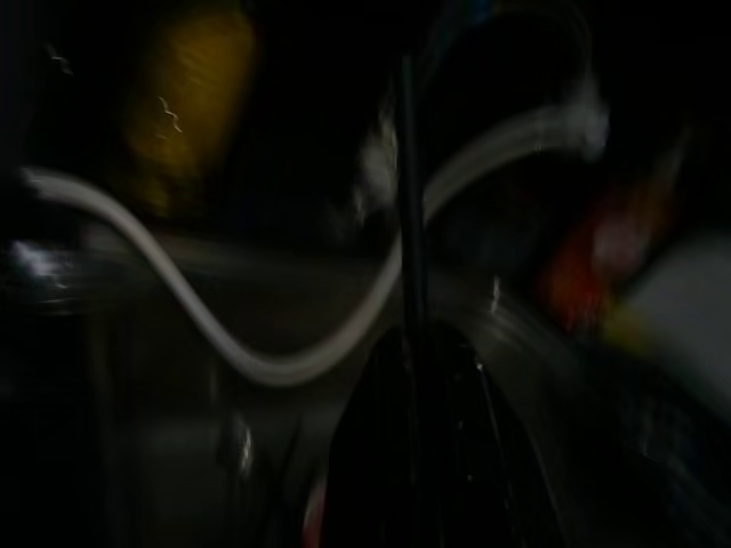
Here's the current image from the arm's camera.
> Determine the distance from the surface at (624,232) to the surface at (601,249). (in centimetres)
3.3
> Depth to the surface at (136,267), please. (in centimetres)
31.2
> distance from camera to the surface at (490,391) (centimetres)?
7.9
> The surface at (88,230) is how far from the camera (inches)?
11.4
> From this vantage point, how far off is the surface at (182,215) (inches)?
14.8
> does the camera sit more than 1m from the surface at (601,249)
no
